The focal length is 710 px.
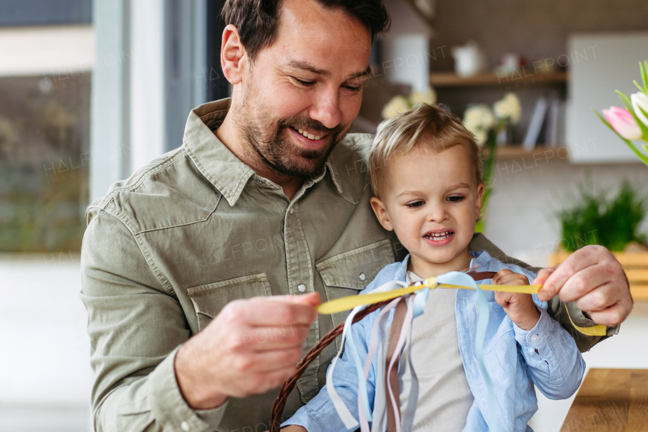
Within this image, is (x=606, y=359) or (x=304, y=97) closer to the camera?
(x=304, y=97)

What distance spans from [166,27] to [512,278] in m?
1.49

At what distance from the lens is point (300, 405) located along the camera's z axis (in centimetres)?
138

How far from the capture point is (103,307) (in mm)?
1238

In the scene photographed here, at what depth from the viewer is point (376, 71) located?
3565 mm

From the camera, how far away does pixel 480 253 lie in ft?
4.77

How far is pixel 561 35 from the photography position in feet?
16.4

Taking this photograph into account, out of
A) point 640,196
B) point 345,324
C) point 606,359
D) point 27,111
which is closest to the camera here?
point 345,324

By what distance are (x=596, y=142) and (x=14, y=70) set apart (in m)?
3.83

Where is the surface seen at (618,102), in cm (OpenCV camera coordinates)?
(188, -72, 450)

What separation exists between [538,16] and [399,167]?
4.11m

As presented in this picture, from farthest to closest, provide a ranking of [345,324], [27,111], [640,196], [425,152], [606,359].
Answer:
1. [640,196]
2. [606,359]
3. [27,111]
4. [425,152]
5. [345,324]

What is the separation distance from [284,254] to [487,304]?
485 mm

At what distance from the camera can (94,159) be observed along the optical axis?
1934mm

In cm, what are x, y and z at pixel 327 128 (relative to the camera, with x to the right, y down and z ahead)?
(1, -18, 144)

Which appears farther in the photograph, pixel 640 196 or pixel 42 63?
pixel 640 196

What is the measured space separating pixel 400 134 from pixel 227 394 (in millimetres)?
660

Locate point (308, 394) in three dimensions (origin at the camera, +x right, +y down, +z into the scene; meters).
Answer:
(-0.03, 0.35, 1.39)

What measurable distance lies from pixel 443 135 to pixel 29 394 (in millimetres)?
1105

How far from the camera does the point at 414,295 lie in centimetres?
111

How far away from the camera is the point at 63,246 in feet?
5.71

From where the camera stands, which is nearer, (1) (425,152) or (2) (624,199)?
(1) (425,152)

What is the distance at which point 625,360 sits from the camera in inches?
113
